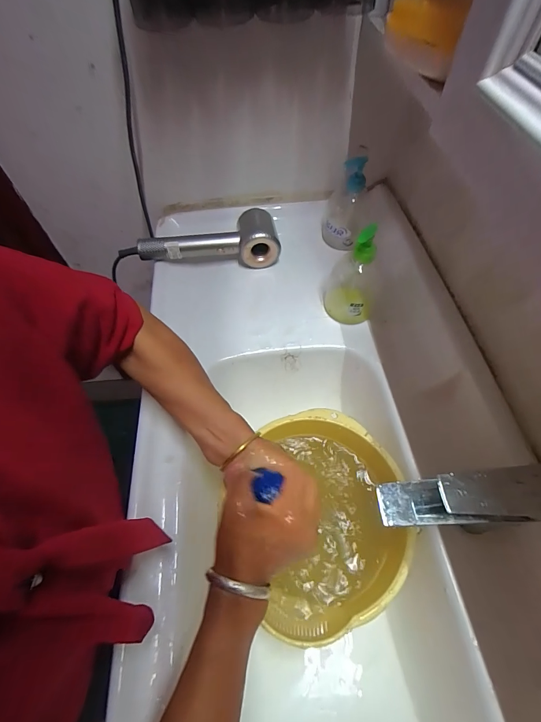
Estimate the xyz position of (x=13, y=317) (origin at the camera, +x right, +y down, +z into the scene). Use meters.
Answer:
(-0.178, -0.030, 0.229)

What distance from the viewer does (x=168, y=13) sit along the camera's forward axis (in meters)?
0.415

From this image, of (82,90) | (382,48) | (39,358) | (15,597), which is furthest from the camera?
(82,90)

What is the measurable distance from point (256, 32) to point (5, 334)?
0.459m

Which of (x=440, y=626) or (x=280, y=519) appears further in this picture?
(x=440, y=626)

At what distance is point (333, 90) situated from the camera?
0.512 m

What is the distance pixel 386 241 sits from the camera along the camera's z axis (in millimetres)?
573

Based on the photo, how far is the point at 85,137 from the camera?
606 millimetres

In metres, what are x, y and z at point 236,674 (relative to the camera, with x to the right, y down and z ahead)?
(-0.025, 0.225, 0.237)

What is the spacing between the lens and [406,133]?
522mm

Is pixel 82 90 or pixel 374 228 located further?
pixel 82 90

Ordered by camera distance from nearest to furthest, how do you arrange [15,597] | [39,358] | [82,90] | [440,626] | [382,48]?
1. [15,597]
2. [39,358]
3. [382,48]
4. [440,626]
5. [82,90]

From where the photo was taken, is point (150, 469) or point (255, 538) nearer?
point (255, 538)

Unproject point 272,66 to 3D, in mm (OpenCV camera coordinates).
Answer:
(3, -415, 466)

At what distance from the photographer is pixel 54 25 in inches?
18.27

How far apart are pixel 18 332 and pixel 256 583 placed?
0.860 ft

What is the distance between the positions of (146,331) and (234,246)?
31.7cm

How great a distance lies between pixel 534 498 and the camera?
0.903ft

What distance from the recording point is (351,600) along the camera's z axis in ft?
1.313

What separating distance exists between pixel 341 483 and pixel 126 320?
1.175 ft

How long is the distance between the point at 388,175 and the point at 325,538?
2.114 ft

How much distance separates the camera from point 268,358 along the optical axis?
55.4 centimetres

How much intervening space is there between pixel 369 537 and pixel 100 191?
0.791 m
